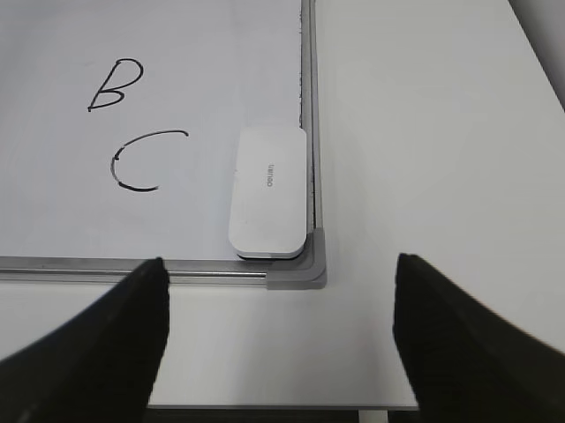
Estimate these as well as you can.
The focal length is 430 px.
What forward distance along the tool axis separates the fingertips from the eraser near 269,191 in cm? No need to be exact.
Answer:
22 cm
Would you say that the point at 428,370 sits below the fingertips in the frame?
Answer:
Yes
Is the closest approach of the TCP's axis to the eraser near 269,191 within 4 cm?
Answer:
No
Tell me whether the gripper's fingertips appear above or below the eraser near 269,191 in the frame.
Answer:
Below
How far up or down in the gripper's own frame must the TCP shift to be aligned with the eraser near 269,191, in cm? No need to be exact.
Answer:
Down by 7 cm
